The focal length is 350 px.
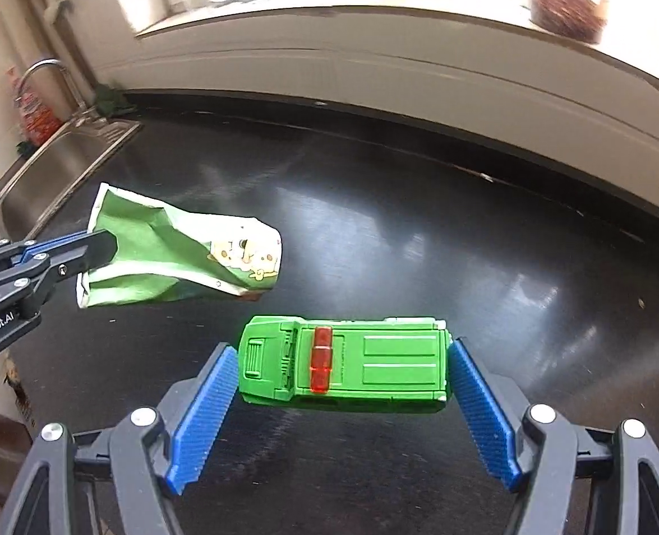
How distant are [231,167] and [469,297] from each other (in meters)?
0.339

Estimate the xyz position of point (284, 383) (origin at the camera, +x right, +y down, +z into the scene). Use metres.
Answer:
(-0.016, 0.042, 0.119)

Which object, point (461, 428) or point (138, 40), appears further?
point (138, 40)

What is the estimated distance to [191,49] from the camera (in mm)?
467

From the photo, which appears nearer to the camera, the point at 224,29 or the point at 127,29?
the point at 224,29

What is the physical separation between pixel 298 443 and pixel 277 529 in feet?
0.236

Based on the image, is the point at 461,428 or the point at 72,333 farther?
the point at 72,333

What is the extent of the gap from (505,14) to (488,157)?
0.162 m

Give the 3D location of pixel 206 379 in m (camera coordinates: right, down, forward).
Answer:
(-0.037, 0.034, 0.096)

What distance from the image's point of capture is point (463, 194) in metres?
0.343

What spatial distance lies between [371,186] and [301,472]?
292 mm

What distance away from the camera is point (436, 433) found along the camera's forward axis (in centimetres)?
22.0

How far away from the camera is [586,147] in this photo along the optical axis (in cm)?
26.6

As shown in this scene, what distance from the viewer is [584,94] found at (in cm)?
22.8

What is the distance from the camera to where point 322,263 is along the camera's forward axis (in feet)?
1.058

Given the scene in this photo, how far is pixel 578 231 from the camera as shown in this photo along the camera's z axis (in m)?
0.290

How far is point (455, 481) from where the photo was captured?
19.7 cm

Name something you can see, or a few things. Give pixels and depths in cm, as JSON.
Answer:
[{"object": "green toy car", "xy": [344, 366], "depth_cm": 11.2}]
